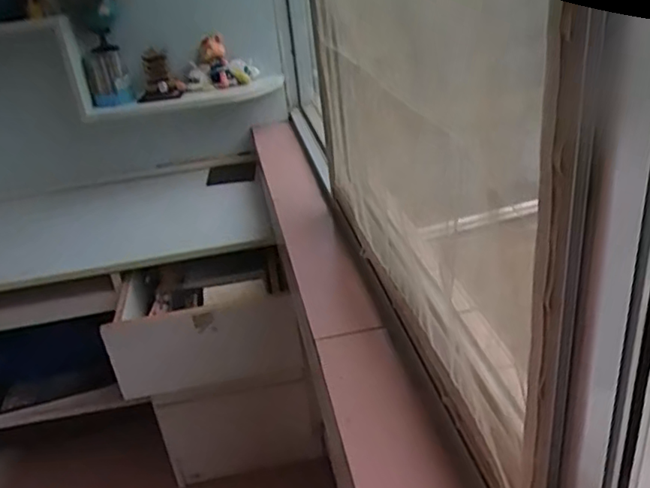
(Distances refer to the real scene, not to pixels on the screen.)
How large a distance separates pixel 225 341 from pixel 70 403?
54.0 cm

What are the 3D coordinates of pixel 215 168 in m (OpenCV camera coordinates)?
(-0.316, -0.217, 1.718)

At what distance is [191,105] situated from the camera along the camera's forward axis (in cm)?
156.1

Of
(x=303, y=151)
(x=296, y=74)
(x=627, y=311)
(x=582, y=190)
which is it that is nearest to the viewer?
(x=582, y=190)

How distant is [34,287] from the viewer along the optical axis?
1279 mm

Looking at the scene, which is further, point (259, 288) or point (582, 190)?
point (259, 288)

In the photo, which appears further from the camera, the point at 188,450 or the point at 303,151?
the point at 188,450

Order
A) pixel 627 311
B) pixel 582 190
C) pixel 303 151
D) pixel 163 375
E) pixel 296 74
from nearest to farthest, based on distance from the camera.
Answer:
pixel 582 190 < pixel 627 311 < pixel 163 375 < pixel 303 151 < pixel 296 74

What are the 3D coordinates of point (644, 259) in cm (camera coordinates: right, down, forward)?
(18.1, 0.9, 33.8)

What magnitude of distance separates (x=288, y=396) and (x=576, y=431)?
1314mm

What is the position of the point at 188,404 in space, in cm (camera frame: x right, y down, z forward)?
(-36.5, 42.7, 159.4)

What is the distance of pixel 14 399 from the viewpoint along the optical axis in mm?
1630

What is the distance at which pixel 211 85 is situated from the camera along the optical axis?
5.062ft

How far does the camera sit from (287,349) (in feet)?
5.077

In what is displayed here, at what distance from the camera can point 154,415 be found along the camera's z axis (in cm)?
159.6

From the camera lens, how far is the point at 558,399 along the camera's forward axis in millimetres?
389

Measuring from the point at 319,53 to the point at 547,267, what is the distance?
0.725 m

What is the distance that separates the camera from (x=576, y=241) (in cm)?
33.5

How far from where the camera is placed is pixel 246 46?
154.7 centimetres

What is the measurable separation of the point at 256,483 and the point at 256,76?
1200 millimetres

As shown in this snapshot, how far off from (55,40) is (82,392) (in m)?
0.923

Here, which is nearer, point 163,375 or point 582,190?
point 582,190

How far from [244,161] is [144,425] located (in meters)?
0.784
